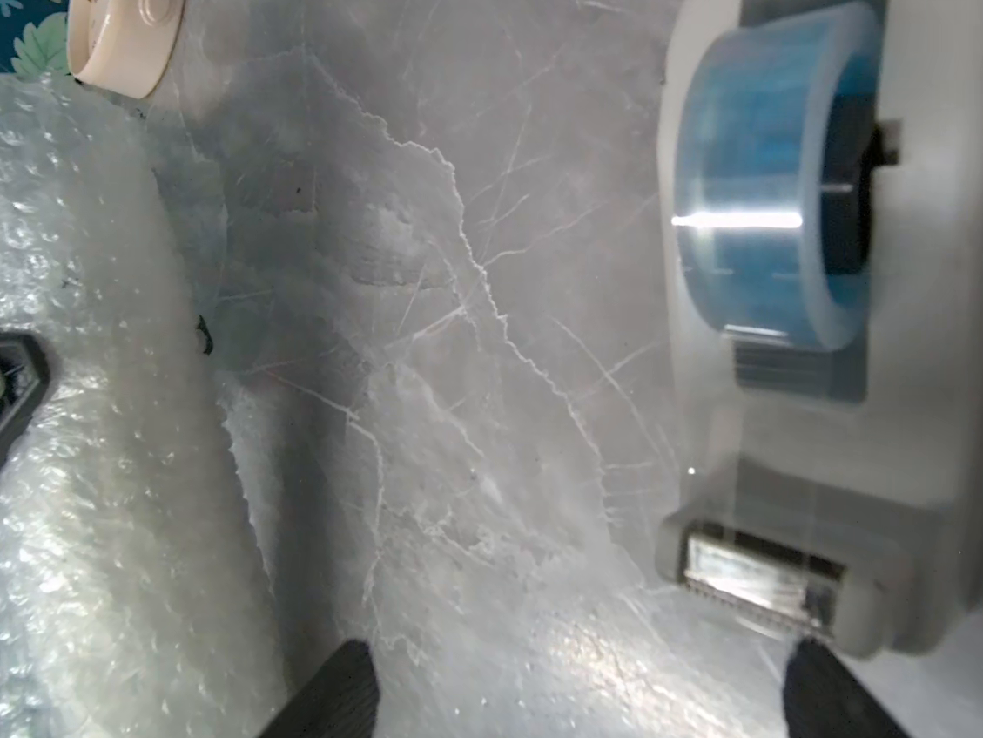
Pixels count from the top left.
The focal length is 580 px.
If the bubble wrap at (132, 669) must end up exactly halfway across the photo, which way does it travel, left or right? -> Right.
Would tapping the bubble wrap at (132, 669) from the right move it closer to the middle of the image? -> No.
